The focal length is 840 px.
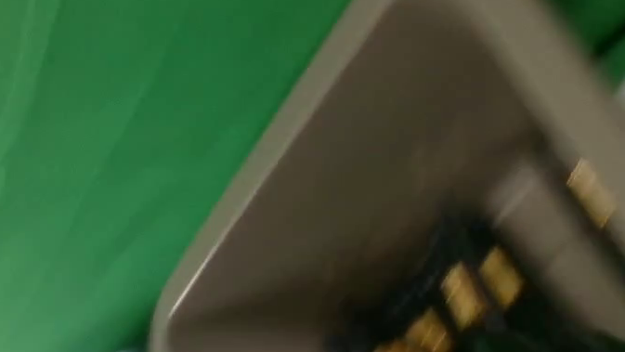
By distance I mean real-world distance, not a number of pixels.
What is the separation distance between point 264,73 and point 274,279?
9.8 centimetres

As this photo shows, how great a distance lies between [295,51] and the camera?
0.856ft

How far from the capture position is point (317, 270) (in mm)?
336

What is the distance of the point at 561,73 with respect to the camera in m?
0.189

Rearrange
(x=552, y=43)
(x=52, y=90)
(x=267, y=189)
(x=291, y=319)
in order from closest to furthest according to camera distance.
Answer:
(x=552, y=43)
(x=52, y=90)
(x=267, y=189)
(x=291, y=319)

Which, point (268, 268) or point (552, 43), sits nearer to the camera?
point (552, 43)

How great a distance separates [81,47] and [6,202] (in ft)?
0.252

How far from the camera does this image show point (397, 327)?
13.54 inches

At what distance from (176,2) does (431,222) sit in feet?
0.488

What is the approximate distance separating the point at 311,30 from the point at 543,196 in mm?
106

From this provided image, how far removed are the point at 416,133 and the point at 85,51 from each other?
114 millimetres

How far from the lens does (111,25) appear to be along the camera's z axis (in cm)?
22.7

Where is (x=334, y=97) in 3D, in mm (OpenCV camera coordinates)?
(7, -24, 258)

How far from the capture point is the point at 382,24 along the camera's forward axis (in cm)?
23.9

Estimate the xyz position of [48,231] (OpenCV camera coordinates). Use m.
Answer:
(-0.097, 0.020, 0.302)

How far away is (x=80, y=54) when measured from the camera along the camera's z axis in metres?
0.232

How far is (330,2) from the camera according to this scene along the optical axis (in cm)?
24.7

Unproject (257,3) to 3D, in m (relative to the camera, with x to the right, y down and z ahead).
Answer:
(-0.016, -0.049, 0.238)

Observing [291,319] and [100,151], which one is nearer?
[100,151]

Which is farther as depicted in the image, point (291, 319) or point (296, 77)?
point (291, 319)

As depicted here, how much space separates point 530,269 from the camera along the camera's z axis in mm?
300

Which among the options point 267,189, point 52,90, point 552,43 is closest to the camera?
point 552,43

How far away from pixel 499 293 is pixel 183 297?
117 millimetres
